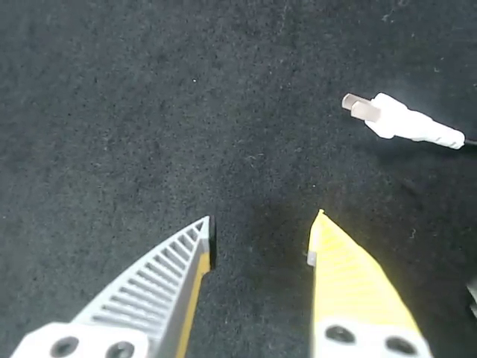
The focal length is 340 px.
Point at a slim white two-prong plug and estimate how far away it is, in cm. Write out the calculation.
Position in the image: (406, 125)
Edges: (344, 96), (446, 147)
Size in pixels = √((446 − 344)² + (147 − 96)²) = 114 px
Physical size ≈ 5.1 cm
Distance from the camera = focal length × physical size ÷ size in pixels = 340 × 5.1 ÷ 114 = 15.2 cm
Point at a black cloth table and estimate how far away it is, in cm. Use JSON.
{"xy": [112, 89], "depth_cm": 16.2}
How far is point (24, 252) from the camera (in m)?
0.159
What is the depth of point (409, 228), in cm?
15.1
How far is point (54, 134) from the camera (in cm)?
16.2
